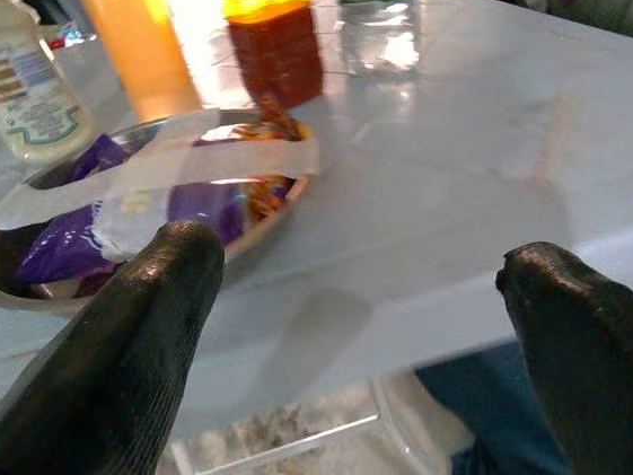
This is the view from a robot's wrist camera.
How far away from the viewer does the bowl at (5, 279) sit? Close to 18.4 centimeters.
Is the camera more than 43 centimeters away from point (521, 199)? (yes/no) No
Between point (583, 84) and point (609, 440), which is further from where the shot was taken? point (583, 84)
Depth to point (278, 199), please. 19.1 centimeters or so.
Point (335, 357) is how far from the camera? It's roughly 16.9 centimeters from the lens.
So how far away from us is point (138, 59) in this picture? Depth: 30.1 centimeters.
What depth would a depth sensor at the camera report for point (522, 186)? Roughly 20.3 centimeters.
